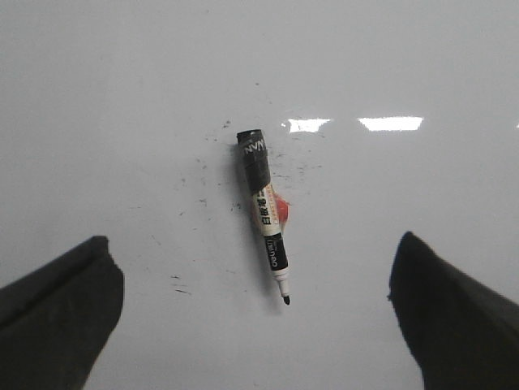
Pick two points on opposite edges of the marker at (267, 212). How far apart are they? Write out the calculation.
Actual span ≈ 14.5 cm
Endpoints: (249, 131), (287, 304)
Span in the image = √((287 − 249)² + (304 − 131)²) = 177 px
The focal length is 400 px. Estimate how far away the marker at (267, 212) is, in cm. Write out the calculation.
Distance = focal length × actual span ÷ span in the image = 400 × 14.5 ÷ 177 = 32.8 cm
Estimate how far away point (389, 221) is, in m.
0.338
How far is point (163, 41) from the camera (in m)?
0.322
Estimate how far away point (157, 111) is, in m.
0.328
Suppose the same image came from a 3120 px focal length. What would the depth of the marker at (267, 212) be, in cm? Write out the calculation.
Distance = focal length × actual span ÷ span in the image = 3120 × 14.5 ÷ 177 = 255.6 cm
